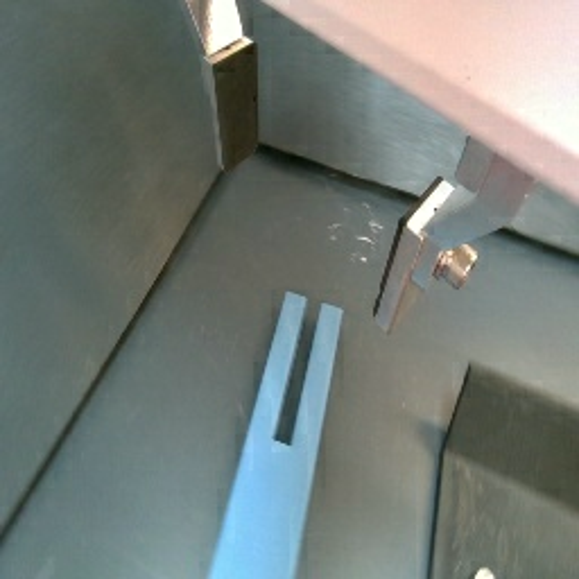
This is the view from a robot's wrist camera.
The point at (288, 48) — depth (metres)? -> 0.304 m
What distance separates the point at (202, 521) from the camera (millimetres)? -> 190 mm
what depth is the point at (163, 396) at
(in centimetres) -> 22.2 cm
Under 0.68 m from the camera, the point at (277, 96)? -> yes
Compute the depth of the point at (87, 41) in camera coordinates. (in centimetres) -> 23.3 cm
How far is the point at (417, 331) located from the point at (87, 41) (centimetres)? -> 26.6 cm
